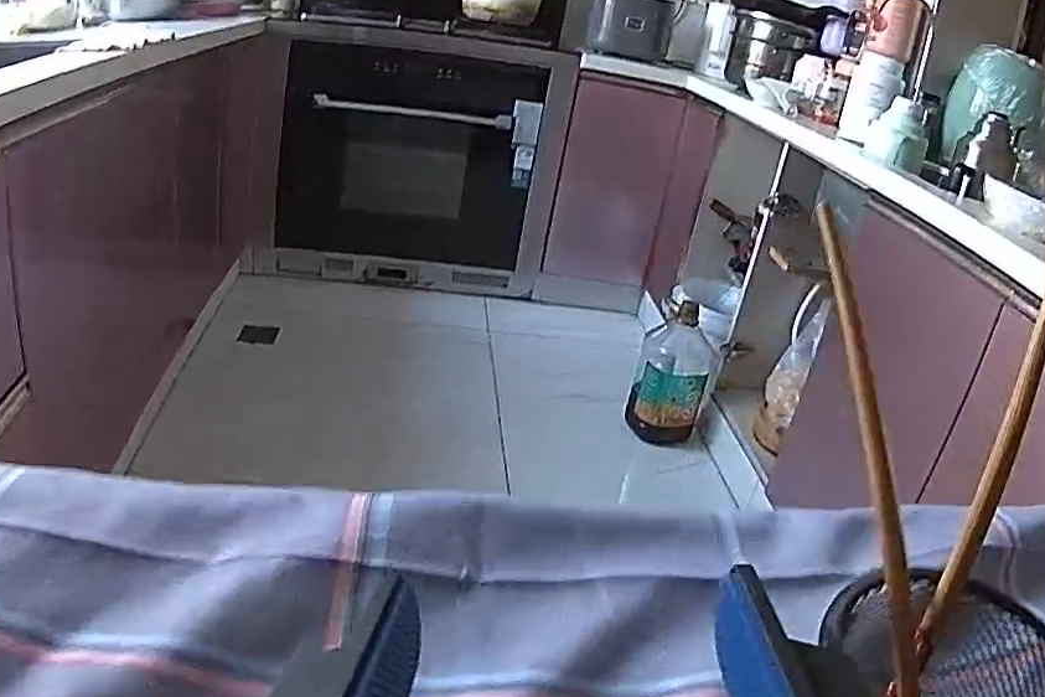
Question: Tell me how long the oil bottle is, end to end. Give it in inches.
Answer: About 13.7 inches.

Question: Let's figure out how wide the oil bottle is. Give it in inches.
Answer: About 7.1 inches.

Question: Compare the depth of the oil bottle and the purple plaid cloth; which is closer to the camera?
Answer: The purple plaid cloth.

